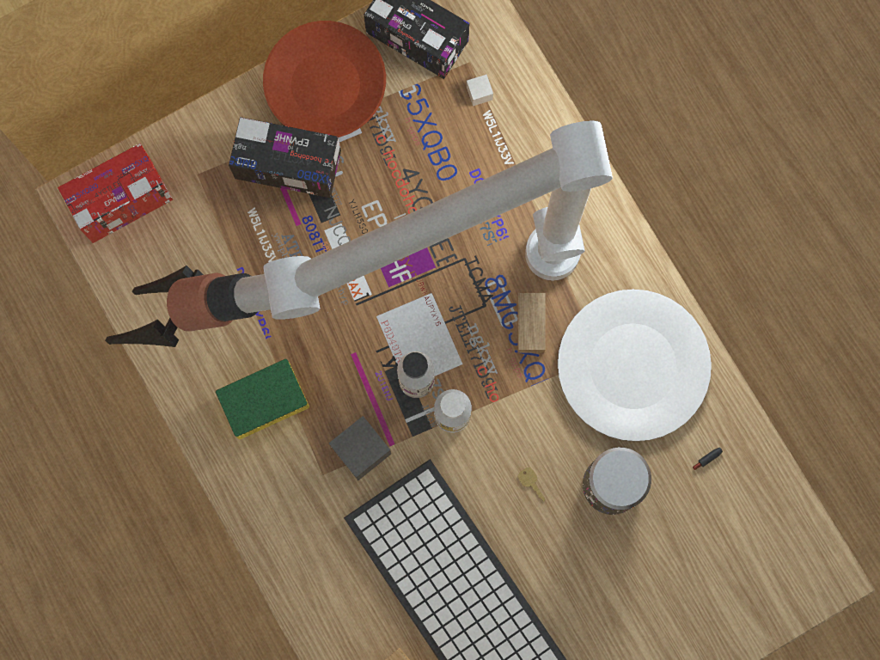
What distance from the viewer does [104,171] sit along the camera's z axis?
2.12 meters

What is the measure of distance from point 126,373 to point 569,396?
3.964 feet

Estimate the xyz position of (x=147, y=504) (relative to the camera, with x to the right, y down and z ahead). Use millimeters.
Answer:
(-524, 313, 3055)

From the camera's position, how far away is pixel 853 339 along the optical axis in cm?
310.3

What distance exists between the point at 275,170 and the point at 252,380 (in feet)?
0.86

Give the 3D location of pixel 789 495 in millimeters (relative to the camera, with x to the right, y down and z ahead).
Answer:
(436, 207, 2129)

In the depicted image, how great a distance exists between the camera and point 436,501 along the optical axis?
2.11 metres

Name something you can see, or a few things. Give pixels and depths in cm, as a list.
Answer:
- can [617, 481]: 202.2 cm

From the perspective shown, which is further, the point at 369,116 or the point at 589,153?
the point at 369,116

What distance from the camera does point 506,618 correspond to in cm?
208.8

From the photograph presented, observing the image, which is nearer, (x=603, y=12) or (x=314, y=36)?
(x=314, y=36)

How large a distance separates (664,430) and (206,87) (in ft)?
3.06

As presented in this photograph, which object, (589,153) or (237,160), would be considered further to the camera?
(237,160)

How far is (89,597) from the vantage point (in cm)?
302.8

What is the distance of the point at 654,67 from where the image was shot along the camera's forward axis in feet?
10.46

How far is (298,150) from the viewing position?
2.13 m

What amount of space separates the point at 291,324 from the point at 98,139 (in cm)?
57.4

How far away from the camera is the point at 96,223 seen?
211.9 centimetres
